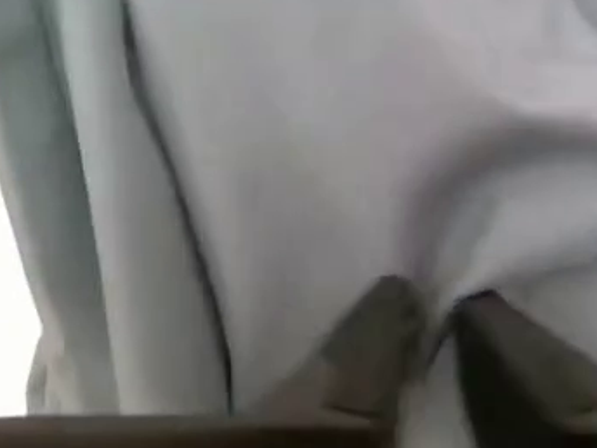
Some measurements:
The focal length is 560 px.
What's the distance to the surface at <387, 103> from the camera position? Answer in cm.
11.8 centimetres
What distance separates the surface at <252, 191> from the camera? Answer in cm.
12.2 centimetres
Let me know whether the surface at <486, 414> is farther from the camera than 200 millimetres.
no
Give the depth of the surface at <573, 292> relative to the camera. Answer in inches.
4.4 inches
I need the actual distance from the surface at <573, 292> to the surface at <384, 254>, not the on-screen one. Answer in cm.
4.0 centimetres
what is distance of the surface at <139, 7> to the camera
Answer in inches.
5.1 inches
